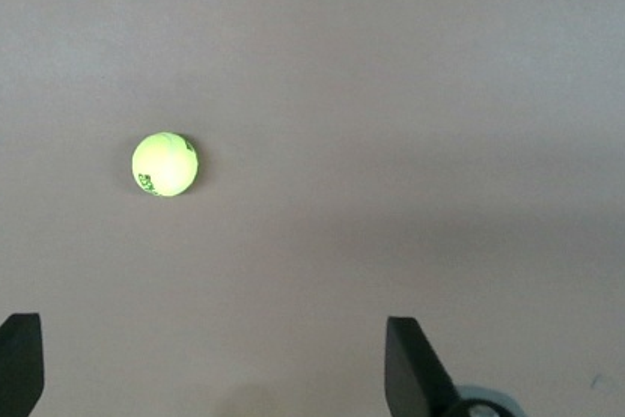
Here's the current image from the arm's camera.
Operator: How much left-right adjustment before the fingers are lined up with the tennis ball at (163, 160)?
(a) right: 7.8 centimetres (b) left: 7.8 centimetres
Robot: (b)
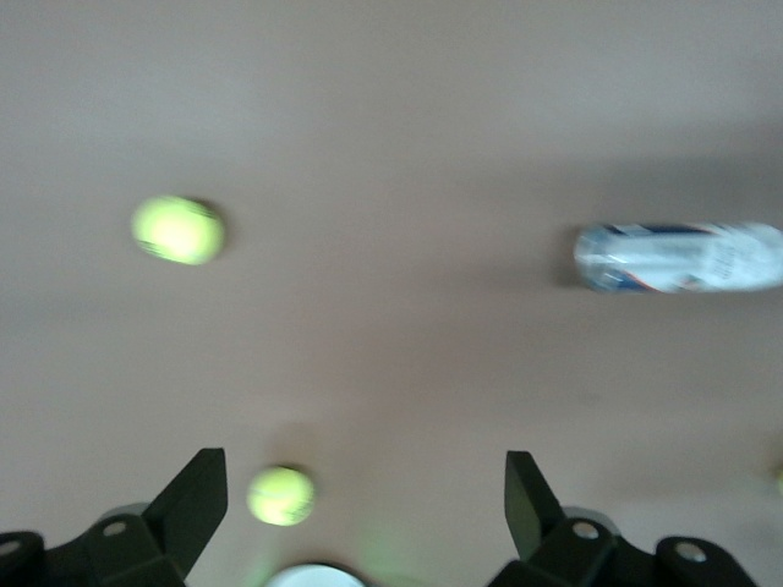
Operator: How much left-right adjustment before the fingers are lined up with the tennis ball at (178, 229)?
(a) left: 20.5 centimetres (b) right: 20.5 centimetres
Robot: (a)
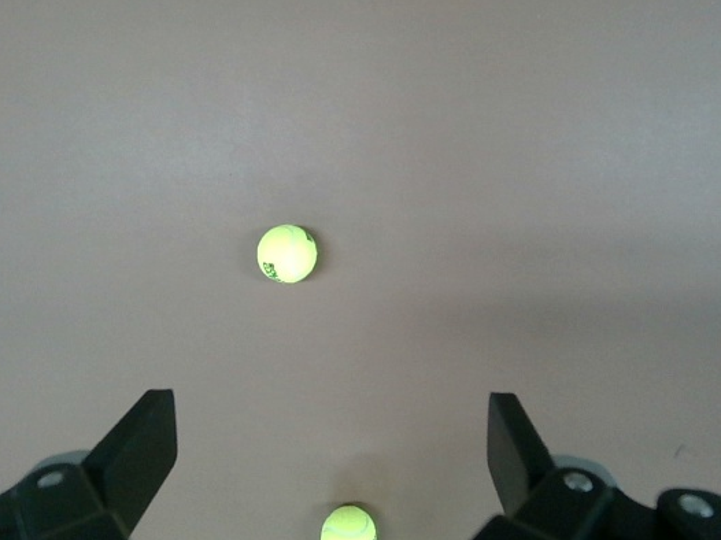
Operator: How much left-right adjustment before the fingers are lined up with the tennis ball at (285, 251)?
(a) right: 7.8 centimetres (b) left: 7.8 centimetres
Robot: (b)
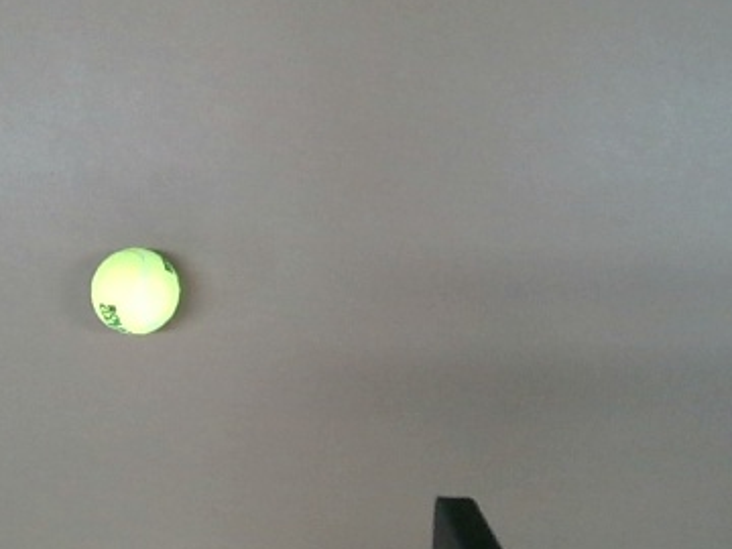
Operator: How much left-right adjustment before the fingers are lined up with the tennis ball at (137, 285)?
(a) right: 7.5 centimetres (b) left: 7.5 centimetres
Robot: (b)
